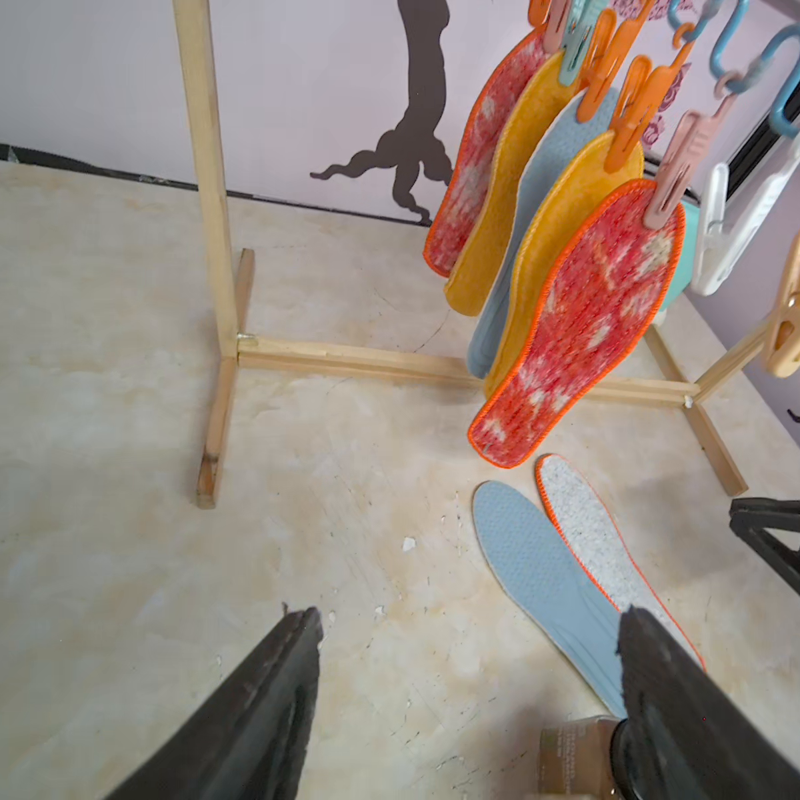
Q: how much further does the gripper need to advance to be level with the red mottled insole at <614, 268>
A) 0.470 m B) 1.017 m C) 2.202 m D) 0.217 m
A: D
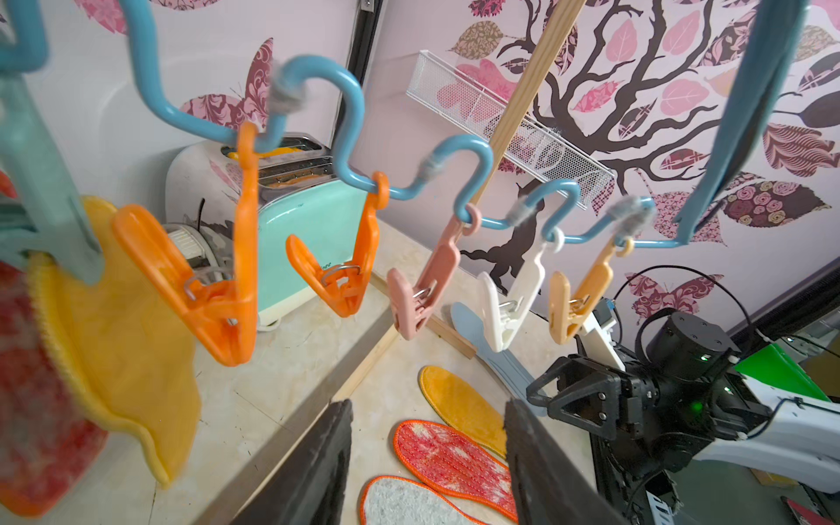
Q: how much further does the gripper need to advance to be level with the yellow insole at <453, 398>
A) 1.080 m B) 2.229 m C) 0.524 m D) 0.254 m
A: D
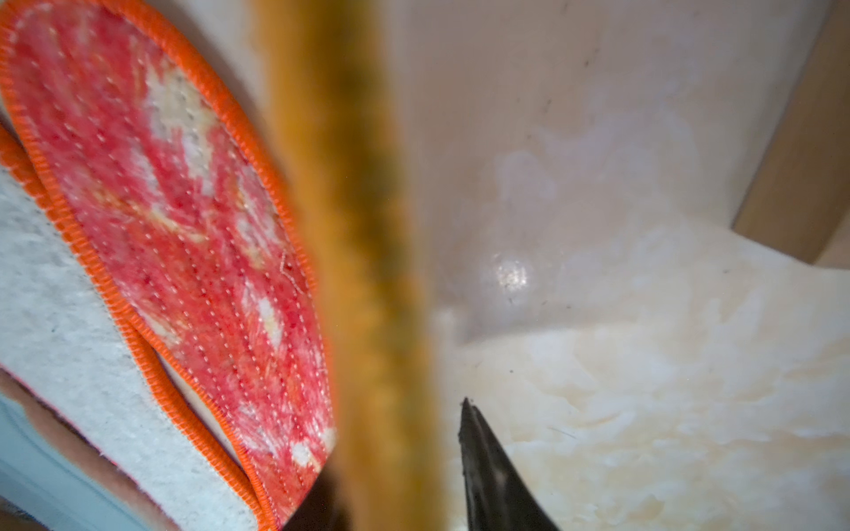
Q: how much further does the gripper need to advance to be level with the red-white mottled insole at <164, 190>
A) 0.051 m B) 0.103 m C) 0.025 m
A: C
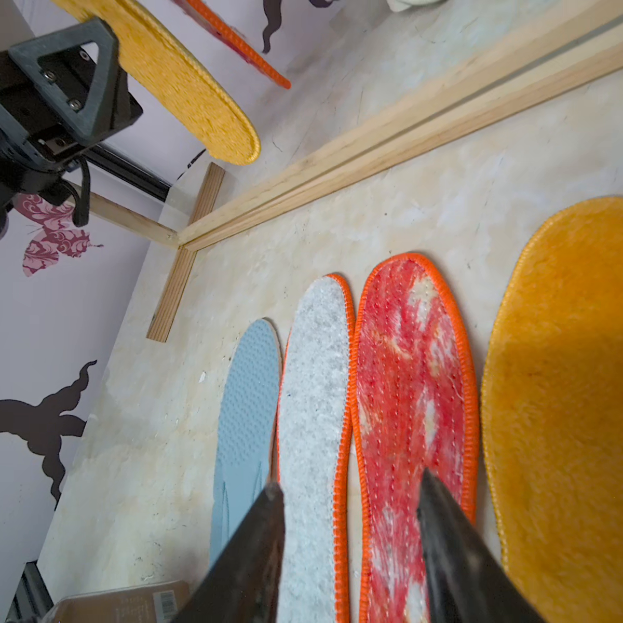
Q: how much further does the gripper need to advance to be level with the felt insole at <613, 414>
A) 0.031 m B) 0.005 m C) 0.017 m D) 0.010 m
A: A
